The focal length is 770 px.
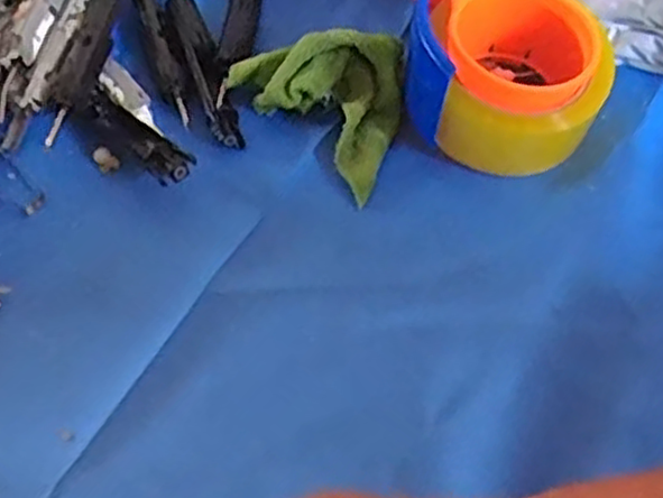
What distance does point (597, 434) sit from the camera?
33.5 cm

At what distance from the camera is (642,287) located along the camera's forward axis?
14.51 inches

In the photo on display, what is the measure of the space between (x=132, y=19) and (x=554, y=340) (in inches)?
13.47

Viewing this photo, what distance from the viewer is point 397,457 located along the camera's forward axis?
1.123 feet

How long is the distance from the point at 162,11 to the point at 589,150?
0.283m

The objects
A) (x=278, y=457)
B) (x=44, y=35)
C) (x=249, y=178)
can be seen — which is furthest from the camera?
(x=44, y=35)

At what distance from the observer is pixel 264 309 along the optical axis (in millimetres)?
389

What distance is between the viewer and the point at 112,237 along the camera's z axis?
1.385 feet

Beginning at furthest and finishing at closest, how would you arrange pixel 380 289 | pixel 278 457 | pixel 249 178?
pixel 249 178 > pixel 380 289 > pixel 278 457

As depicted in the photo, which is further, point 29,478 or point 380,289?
point 380,289

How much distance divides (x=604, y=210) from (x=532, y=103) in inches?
2.65

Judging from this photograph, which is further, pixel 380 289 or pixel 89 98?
pixel 89 98

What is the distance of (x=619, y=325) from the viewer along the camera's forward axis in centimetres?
36.0

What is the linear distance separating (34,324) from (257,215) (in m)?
0.123

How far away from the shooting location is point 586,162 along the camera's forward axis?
1.347 ft

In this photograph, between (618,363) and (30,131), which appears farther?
(30,131)

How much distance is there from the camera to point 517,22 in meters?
0.429

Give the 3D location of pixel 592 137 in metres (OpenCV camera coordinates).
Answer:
(0.146, -0.062, 0.420)

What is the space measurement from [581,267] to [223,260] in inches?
7.12

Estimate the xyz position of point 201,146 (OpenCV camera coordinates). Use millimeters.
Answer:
(-74, -59, 449)

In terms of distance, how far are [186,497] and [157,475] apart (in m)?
0.017

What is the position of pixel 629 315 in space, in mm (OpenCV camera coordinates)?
(144, 32, 363)

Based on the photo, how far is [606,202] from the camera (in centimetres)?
39.5
